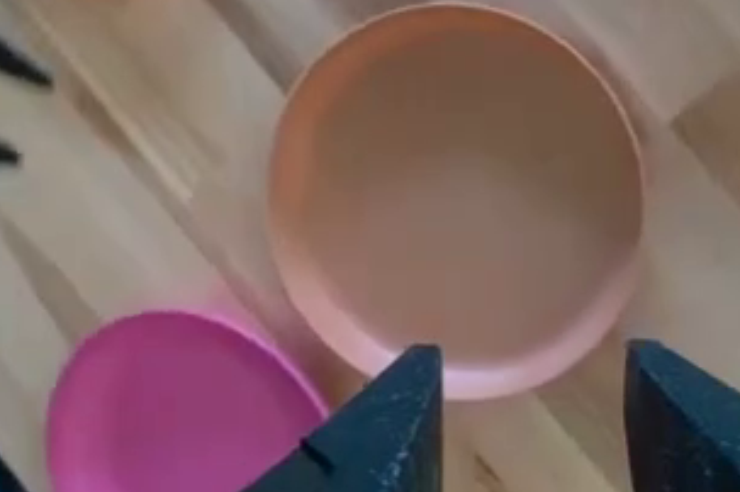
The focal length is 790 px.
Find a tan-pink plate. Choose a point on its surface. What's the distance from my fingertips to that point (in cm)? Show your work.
Where the fingertips would meet: pixel (535, 377), depth: about 10.9 cm
Tan-pink plate: pixel (458, 183), depth: about 38.3 cm
Ahead = object depth - fingertip depth = 38.3 - 10.9 = 27.4 cm
Right of the fingertips: about -1.0 cm
Down from the fingertips: about -4.7 cm
Straight-line distance = sqrt(ahead^2 + right^2 + down^2) = sqrt(27.4^2 + (-1.0)^2 + (-4.7)^2) = 27.8 cm
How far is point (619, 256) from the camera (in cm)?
36.4
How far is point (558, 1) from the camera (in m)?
0.355
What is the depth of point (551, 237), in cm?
37.4
